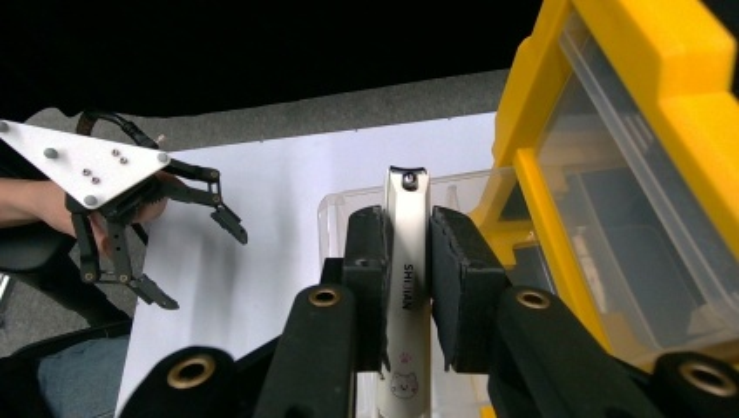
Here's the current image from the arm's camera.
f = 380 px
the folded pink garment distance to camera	not visible
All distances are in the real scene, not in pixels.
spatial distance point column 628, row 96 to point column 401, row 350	102 mm
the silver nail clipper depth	93 mm
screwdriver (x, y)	no screwdriver in this image
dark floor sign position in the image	dark floor sign not found
